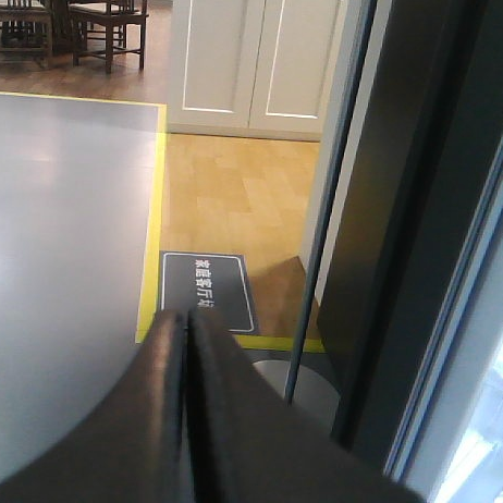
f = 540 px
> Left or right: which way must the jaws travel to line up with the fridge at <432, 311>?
right
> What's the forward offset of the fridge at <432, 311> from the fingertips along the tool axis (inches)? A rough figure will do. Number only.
11
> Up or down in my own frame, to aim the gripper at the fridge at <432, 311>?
down
